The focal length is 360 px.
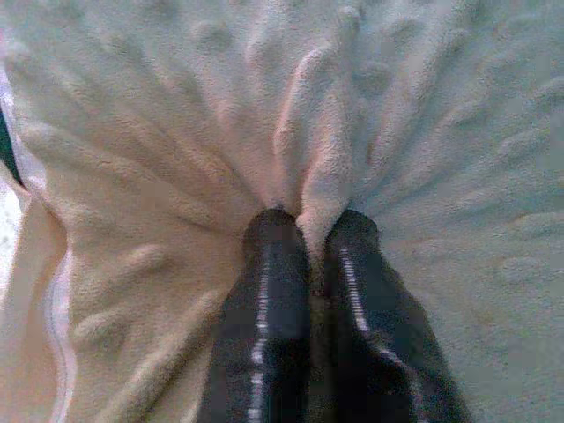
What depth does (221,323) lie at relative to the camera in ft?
0.206

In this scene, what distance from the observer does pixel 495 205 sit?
0.100 m

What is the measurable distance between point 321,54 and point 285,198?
3.9 centimetres

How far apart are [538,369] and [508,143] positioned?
60mm

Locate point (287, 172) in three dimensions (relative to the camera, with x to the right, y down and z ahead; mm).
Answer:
(0, -10, 95)

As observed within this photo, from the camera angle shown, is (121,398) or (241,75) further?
(241,75)

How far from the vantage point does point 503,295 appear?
9.0 centimetres

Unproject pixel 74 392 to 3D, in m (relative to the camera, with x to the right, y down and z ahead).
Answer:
(-0.045, 0.038, 0.075)

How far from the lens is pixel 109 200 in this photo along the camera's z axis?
0.297ft

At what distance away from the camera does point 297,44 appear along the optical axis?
98 millimetres

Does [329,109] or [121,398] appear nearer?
[121,398]

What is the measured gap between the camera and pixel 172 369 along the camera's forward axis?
0.247 ft

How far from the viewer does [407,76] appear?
103 millimetres

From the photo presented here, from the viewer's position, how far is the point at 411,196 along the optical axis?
10.0cm

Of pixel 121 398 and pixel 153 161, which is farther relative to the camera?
pixel 153 161

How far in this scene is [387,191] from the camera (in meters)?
0.099

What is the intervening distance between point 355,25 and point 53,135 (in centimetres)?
8.5

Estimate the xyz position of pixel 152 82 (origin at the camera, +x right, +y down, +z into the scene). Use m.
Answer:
(-0.038, -0.036, 0.100)

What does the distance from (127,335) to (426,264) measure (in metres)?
0.075

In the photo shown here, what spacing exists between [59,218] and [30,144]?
0.020m

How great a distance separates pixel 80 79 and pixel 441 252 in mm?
108
